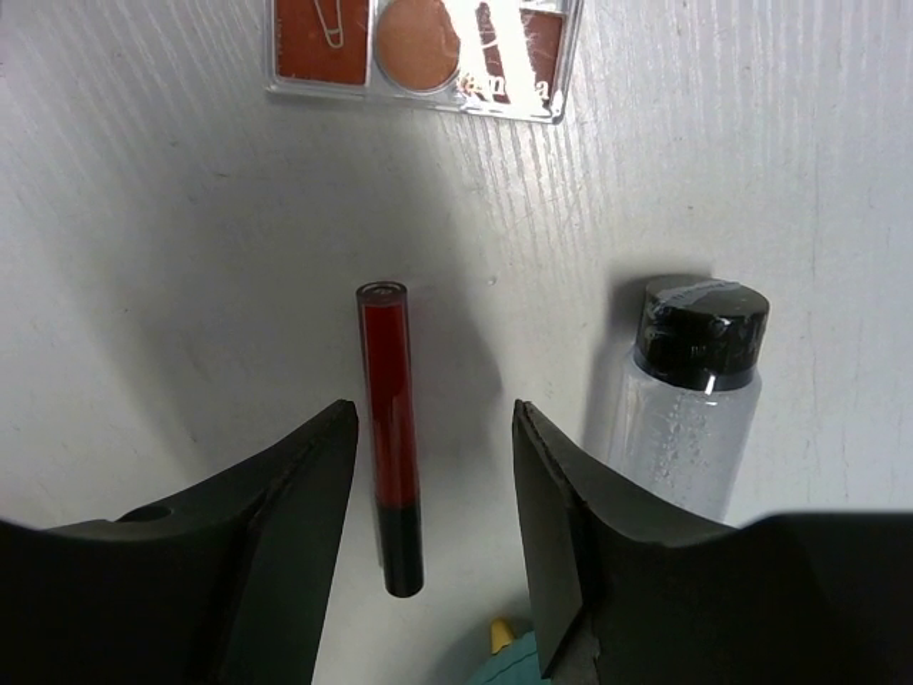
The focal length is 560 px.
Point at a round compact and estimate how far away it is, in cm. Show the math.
Pixel: (417, 46)
Edges: (375, 47), (460, 47)
Span in the image = 460 - 375 = 85 px
Physical span ≈ 1.8 cm
Distance = focal length × physical span / span in the image = 560 × 1.8 / 85 = 11.9 cm
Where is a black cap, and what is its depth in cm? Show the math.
Pixel: (702, 324)
Edges: (641, 322), (759, 344)
Span in the image = √((759 - 641)² + (344 - 322)²) = 120 px
Physical span ≈ 2.8 cm
Distance = focal length × physical span / span in the image = 560 × 2.8 / 120 = 13.1 cm
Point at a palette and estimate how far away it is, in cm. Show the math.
Pixel: (492, 57)
Edges: (267, 61), (571, 61)
Span in the image = 571 - 267 = 304 px
Physical span ≈ 6.7 cm
Distance = focal length × physical span / span in the image = 560 × 6.7 / 304 = 12.3 cm
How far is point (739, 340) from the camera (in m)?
0.130
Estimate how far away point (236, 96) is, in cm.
12.3
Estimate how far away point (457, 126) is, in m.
0.131
